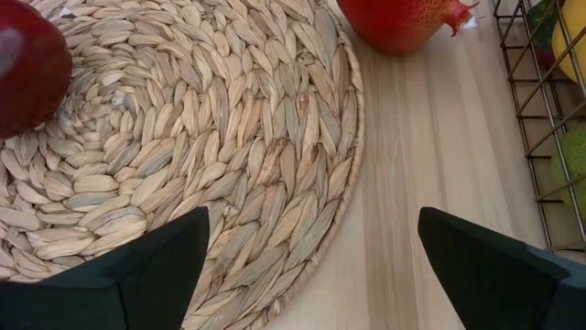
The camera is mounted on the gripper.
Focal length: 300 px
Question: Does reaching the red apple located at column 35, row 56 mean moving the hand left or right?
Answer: left

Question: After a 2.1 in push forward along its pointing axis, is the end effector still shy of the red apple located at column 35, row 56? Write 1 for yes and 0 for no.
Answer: 1

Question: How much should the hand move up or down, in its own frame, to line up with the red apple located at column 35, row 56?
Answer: up: 2.2 in

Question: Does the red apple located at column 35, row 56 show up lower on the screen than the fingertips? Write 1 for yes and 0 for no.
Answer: 0

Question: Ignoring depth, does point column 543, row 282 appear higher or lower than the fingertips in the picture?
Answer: lower

